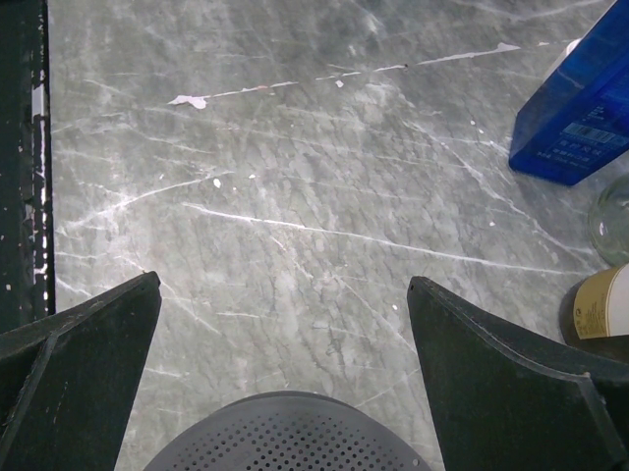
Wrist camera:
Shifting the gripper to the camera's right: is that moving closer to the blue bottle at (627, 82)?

Yes.

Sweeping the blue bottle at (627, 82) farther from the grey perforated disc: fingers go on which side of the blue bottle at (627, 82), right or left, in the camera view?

Left.

